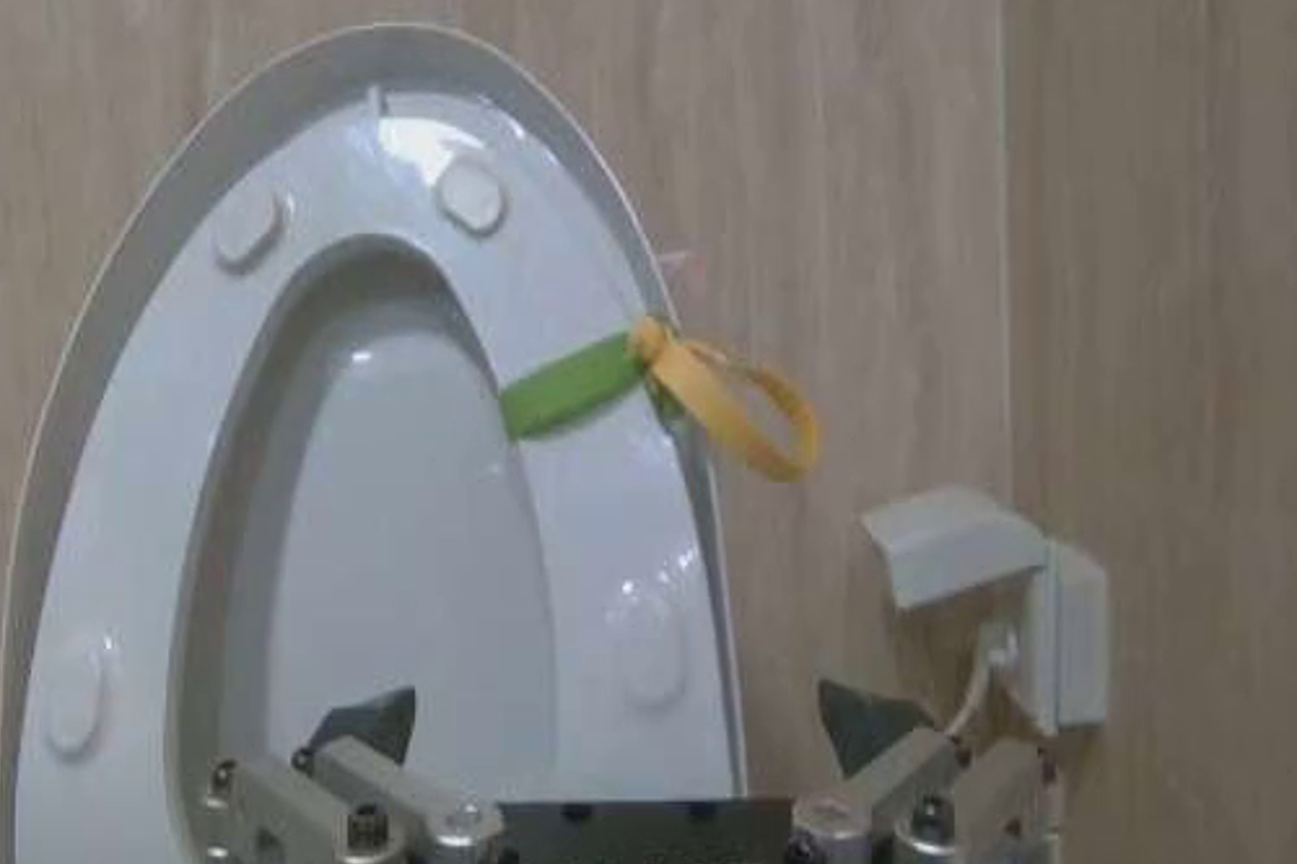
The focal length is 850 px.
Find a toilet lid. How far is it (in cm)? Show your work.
Pixel: (284, 520)
Edge pixels: (13, 555), (718, 527)
Apparent size = √((718 - 13)² + (555 - 527)²) = 706 px
True size ≈ 37.3 cm
Depth = focal length × true size / apparent size = 850 × 37.3 / 706 = 44.9 cm
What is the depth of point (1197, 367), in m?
0.506
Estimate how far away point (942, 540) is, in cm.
63.6
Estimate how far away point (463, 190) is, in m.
0.465
